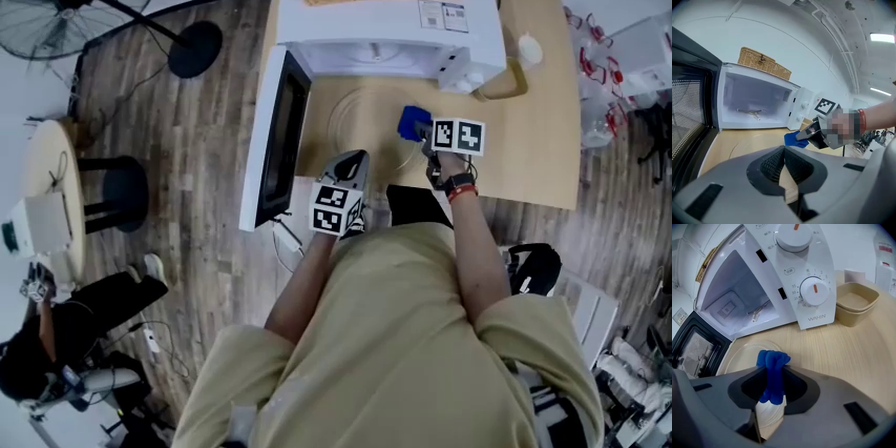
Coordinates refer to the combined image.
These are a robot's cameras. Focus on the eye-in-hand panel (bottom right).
Operator: Report the depth value at the bunched blue cloth at x=773, y=360.
1: 9.7 centimetres
2: 21.2 centimetres
3: 4.5 centimetres
4: 2.0 centimetres
Robot: 1: 9.7 centimetres
Operator: Is the spot at x=787, y=306 farther from the camera than the spot at x=730, y=355, or is it the other way around?
1: the spot at x=730, y=355
2: the spot at x=787, y=306
Robot: 1: the spot at x=730, y=355
Operator: Does the spot at x=732, y=359 appear deeper in the image than the spot at x=742, y=288?
1: Yes
2: No
Robot: 2: No
Operator: what is distance of the spot at x=820, y=299 to the camera
1: 3.8 centimetres
2: 18.0 centimetres
3: 8.2 centimetres
4: 39.3 centimetres
Robot: 3: 8.2 centimetres
